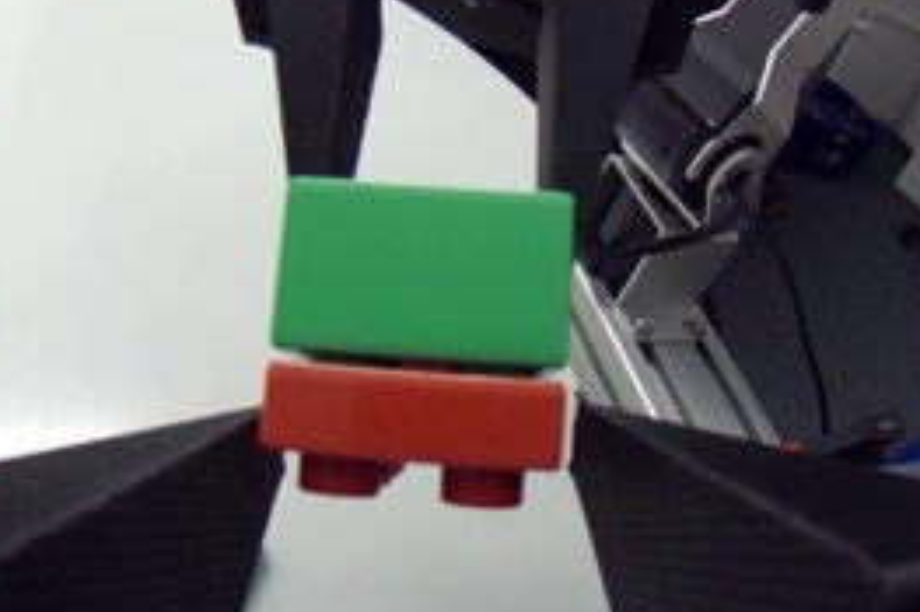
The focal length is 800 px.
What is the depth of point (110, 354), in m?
0.33
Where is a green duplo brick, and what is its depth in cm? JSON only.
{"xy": [425, 271], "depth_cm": 8.4}
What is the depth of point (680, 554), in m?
0.07
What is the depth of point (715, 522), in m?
0.07
